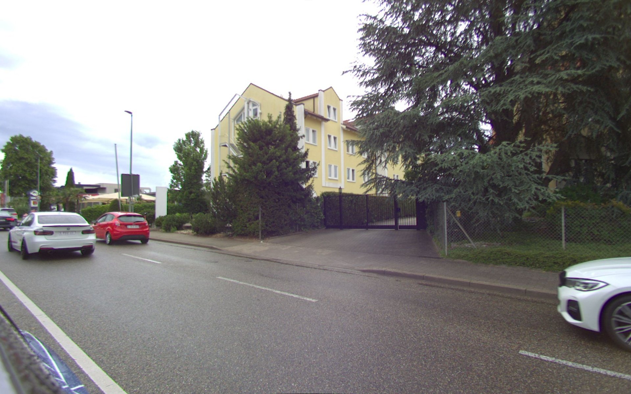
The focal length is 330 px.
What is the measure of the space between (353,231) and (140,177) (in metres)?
16.8

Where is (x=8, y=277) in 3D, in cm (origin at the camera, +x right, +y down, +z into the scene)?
(-668, 176, 724)

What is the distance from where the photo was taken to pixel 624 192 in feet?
31.4

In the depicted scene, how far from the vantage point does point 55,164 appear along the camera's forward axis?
77214 millimetres

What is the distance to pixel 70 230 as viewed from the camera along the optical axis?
9145 mm

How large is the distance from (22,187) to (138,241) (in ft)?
259

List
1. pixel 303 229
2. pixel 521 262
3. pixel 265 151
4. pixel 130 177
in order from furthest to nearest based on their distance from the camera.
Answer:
pixel 130 177 > pixel 303 229 > pixel 265 151 > pixel 521 262

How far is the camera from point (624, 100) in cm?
874

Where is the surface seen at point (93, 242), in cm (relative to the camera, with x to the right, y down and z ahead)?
(-627, 129, 946)

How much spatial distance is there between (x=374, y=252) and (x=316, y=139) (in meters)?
23.6

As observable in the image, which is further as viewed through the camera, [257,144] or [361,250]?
[257,144]

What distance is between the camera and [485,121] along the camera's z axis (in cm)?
879

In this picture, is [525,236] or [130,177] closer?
[525,236]

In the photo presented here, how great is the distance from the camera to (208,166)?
46178 mm

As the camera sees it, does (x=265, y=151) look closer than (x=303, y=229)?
Yes

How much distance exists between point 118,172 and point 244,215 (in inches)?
752

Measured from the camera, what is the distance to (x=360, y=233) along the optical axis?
641 inches

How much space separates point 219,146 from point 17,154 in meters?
65.8

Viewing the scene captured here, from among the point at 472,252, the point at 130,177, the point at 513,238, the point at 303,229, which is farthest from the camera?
the point at 130,177

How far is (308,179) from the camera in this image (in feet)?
62.7

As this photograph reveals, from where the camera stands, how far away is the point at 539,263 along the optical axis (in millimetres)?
7944

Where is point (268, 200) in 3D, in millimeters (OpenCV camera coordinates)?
(-1999, 200, 15361)

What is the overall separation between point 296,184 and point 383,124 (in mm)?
7016
